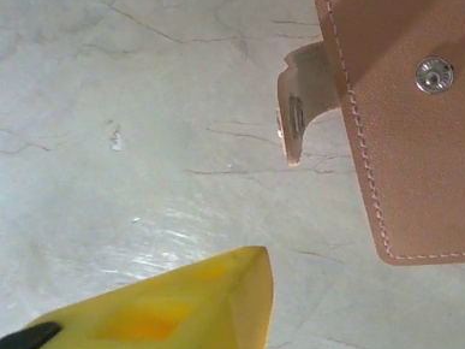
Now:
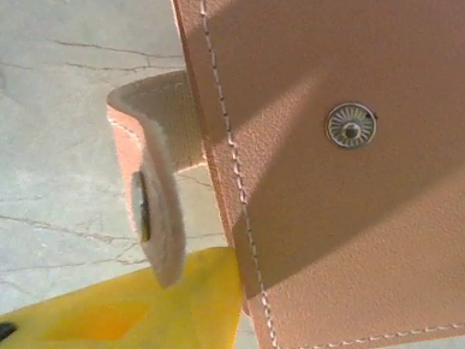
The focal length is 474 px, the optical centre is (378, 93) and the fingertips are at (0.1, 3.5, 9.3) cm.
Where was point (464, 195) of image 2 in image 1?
out of view
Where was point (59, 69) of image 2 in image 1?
[274, 39]
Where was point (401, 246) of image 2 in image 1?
out of view
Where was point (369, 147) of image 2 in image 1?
[448, 92]
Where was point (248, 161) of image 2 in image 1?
[361, 105]
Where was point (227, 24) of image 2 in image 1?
[344, 4]
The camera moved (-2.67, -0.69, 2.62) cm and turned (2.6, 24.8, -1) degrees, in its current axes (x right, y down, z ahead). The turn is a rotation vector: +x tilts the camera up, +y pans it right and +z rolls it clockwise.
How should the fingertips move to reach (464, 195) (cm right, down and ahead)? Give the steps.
Same point in image 1: out of view, so can't triangulate
Estimated depth: about 8.9 cm
Right of the camera = (x - centre x) * depth / focal length = (464 - 378) * 8.9 / 474 = 1.6 cm
Down from the camera = (y - centre y) * depth / focal length = (195 - 93) * 8.9 / 474 = 1.9 cm
Offset = (right, down, depth) - fingertips = (1.6, 1.9, 8.9) - (0.1, 3.5, 9.3) = (1.5, -1.6, -0.4) cm
Between the fingers? maybe
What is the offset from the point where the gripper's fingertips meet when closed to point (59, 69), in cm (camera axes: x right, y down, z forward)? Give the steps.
Same point in image 1: (274, 39)
Lens distortion: small, but the parallax is too slight for a reliable depth
Estimated depth: about 9.7 cm
Right of the camera = (x - centre x) * depth / focal length = (59 - 378) * 9.7 / 474 = -6.5 cm
Down from the camera = (y - centre y) * depth / focal length = (69 - 93) * 9.7 / 474 = -0.5 cm
Offset = (right, down, depth) - fingertips = (-6.5, -0.5, 9.7) - (0.1, 3.5, 9.3) = (-6.6, -4.0, 0.4) cm
Between the fingers? no
